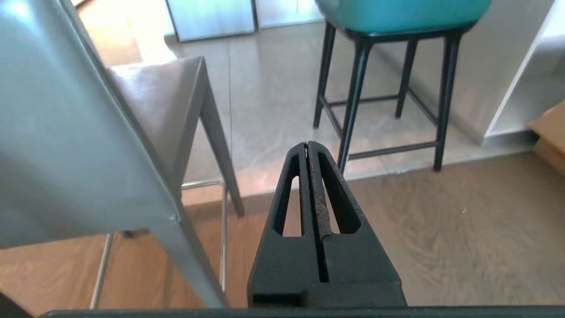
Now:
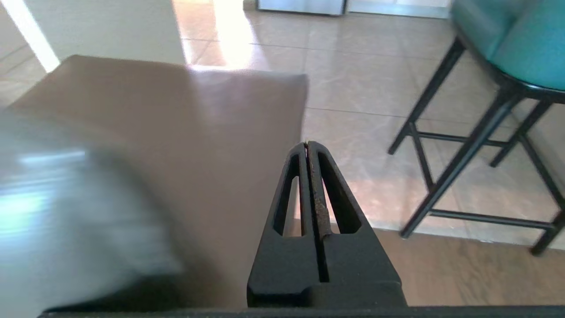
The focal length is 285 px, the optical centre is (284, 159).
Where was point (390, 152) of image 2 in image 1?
[315, 127]
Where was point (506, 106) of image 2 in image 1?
[363, 54]
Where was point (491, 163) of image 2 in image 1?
[395, 115]
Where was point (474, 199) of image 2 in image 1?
[386, 143]
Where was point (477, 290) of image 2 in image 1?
[400, 207]
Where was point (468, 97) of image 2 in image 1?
[371, 73]
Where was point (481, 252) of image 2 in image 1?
[398, 181]
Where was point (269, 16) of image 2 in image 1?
[191, 45]
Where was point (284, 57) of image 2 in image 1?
[211, 75]
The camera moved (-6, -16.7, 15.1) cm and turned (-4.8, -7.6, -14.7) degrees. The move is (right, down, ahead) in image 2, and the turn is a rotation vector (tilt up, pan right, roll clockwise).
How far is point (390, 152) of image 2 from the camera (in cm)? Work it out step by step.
Same point in image 1: (315, 127)
Lens distortion: small
Without the rotation = (315, 127) rotated by (4.8, 7.6, 14.7) degrees = (365, 116)
Disparity in y = 116 − 152 = -36 px
Pixels from centre = 116 − 159 = -43 px
Depth = (focal length × move down − pixels from centre × move ahead) / disparity = (285 × (-16.7) − (-43) × 15.1) / (-36) = (-4759.5 − (-649.3)) / (-36) = -4110.2 / (-36) = 114.2 cm
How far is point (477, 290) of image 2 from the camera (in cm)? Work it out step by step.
Same point in image 1: (400, 207)
Lens distortion: small
Without the rotation = (400, 207) rotated by (4.8, 7.6, 14.7) degrees = (430, 219)
Disparity in y = 219 − 290 = -71 px
Pixels from centre = 219 − 159 = 60 px
Depth = (focal length × move down − pixels from centre × move ahead) / disparity = (285 × (-16.7) − 60 × 15.1) / (-71) = (-4759.5 − 906) / (-71) = -5665.5 / (-71) = 79.8 cm
